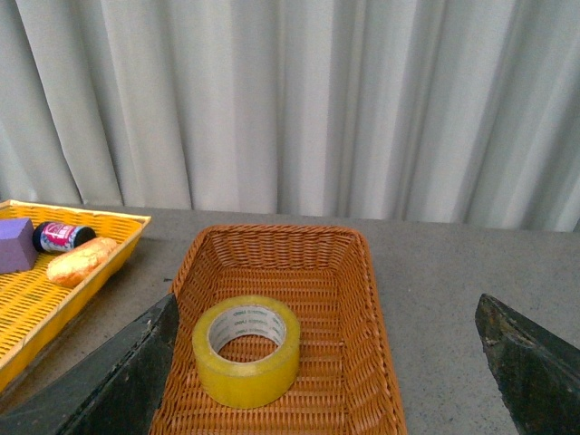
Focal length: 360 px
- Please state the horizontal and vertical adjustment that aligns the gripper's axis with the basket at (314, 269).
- 1.1 inches to the right / 10.3 inches down.
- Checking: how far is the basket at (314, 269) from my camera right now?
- Approximately 21.1 inches.
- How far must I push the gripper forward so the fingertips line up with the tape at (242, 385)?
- Approximately 5.2 inches.
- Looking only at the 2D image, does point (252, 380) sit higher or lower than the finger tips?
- Lower.
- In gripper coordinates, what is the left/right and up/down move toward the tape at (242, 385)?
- 2.1 inches to the left / 8.8 inches down.
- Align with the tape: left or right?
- Left.
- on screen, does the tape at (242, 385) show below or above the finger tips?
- Below.
